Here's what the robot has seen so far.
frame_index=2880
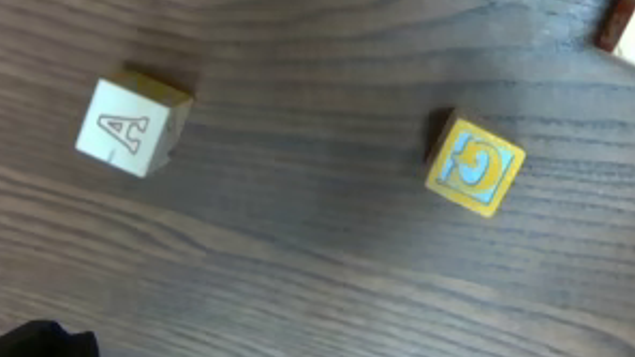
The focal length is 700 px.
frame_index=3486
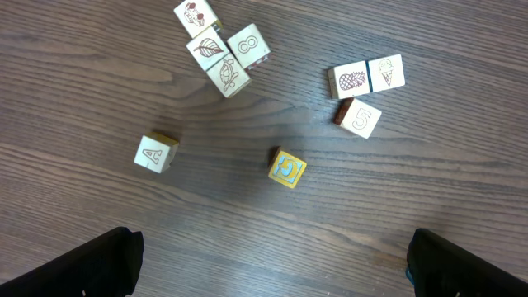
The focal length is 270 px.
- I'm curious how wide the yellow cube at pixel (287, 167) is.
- That'd be about 0.030 metres.
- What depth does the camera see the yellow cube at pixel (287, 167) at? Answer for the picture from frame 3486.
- Around 0.265 metres.
